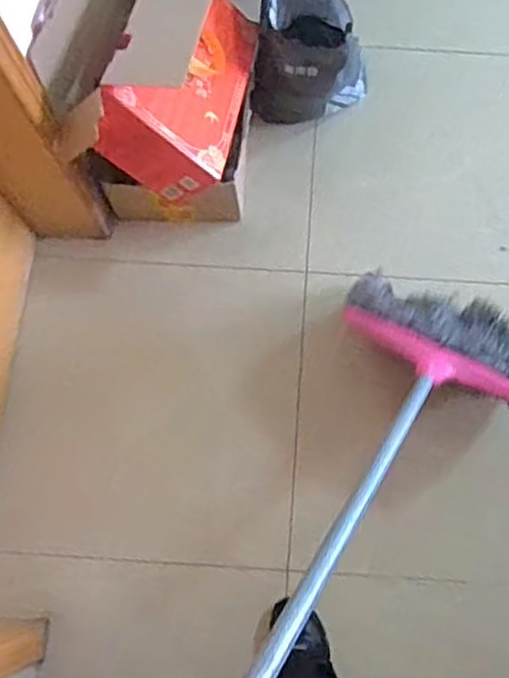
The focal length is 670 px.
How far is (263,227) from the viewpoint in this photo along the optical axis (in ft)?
4.69

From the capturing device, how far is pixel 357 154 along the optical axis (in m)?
1.49

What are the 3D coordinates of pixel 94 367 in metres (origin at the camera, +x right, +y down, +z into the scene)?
(-0.333, 0.057, 1.446)

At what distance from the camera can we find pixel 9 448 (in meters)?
1.42

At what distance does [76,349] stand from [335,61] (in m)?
0.78

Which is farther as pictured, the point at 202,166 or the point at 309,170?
the point at 309,170

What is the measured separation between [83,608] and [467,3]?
1.76 metres

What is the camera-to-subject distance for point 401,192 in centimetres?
145.0

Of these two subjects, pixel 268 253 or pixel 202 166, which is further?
pixel 268 253

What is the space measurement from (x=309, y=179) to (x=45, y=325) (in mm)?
628

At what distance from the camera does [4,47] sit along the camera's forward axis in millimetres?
924

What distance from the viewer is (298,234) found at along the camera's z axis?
55.59 inches

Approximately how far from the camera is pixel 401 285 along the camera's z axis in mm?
1366

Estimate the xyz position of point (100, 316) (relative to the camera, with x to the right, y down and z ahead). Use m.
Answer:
(-0.321, -0.050, 1.437)

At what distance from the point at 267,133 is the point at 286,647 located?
1055 mm

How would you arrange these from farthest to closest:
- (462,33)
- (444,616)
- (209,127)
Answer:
(462,33) → (444,616) → (209,127)

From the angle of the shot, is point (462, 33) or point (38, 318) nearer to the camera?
point (38, 318)

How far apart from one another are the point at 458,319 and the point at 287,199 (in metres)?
0.45

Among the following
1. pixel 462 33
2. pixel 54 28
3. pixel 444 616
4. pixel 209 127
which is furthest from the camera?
pixel 462 33

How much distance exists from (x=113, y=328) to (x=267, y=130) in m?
0.53

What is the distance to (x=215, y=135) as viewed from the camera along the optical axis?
3.864ft

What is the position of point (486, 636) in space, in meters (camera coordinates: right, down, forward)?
(0.441, 0.563, 1.283)

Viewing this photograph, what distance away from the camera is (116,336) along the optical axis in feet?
4.74
